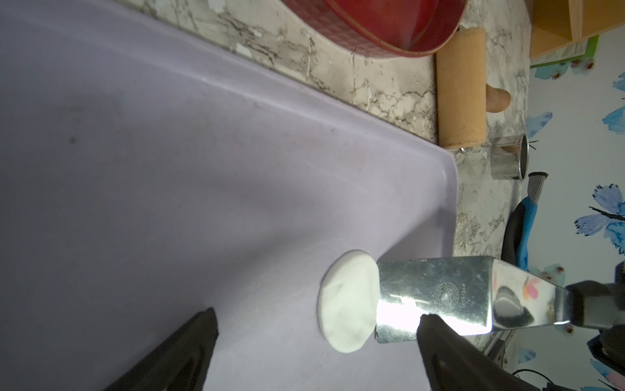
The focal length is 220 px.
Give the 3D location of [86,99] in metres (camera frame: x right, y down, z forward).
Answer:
(-0.074, -0.030, 0.070)

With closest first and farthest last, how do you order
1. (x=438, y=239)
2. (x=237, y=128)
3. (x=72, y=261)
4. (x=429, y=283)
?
(x=72, y=261)
(x=237, y=128)
(x=429, y=283)
(x=438, y=239)

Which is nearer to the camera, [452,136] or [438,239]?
[452,136]

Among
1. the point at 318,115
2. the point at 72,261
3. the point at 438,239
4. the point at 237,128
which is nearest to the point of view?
the point at 72,261

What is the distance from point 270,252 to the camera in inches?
4.52

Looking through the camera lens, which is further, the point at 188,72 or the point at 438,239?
the point at 438,239

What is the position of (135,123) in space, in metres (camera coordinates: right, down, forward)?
(-0.065, -0.025, 0.078)

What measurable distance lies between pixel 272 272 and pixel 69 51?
0.107m

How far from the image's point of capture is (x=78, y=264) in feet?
0.235

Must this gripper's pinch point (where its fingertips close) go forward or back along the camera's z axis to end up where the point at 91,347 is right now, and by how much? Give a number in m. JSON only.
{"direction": "back", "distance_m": 0.021}

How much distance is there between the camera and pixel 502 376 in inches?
2.40

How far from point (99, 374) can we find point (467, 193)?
36.3 centimetres

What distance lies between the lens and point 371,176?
0.162 metres

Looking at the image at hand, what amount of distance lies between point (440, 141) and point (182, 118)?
23.2 cm

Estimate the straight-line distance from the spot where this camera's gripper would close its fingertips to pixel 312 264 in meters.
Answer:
0.040

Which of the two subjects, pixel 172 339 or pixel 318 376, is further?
pixel 318 376

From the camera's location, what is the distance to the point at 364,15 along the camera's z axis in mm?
148

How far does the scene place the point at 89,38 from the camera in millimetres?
70

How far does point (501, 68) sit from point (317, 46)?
409 millimetres

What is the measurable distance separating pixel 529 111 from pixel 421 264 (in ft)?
2.154

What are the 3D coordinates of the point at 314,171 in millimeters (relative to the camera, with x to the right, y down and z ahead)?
(0, -16, 130)

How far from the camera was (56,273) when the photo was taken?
0.069 m

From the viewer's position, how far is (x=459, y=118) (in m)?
0.208

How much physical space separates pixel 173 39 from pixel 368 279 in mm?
165

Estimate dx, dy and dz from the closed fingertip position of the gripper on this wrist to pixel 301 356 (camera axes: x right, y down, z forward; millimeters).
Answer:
(-8, 38, 36)

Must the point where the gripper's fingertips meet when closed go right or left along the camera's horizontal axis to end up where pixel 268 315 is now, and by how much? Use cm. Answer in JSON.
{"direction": "left", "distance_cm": 2.5}

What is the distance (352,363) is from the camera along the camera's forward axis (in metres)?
0.161
